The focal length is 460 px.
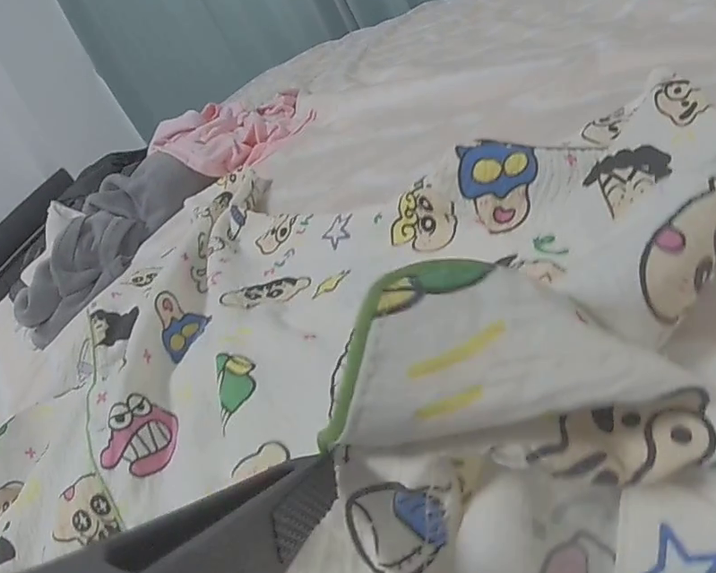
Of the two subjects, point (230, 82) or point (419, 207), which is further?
point (230, 82)

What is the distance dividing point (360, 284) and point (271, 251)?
12.3cm

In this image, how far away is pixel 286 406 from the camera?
20.4 cm

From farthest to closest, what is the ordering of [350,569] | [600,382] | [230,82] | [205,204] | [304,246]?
[230,82] > [205,204] > [304,246] > [350,569] > [600,382]

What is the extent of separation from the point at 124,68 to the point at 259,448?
273.9 centimetres

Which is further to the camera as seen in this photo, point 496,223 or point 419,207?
point 419,207

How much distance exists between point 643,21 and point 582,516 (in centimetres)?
42.7

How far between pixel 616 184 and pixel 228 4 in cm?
201.7

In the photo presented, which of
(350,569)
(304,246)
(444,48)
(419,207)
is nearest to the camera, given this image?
(350,569)

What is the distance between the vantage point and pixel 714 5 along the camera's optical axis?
0.281m

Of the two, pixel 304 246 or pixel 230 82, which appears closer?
pixel 304 246

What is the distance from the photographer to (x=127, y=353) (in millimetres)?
289

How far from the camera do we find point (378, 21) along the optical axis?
147.4 cm

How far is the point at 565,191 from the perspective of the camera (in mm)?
195

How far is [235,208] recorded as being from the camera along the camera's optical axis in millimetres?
393

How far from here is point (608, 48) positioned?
0.309 metres

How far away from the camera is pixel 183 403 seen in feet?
0.836

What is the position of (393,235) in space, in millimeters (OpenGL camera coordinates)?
(19, 27, -254)

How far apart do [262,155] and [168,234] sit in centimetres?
14.9

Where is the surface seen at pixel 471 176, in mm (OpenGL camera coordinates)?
(50, 50, -205)

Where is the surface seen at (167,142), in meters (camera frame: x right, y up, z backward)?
(-0.287, 0.197, -0.677)

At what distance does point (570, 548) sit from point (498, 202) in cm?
15.0

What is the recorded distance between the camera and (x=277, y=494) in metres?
0.082
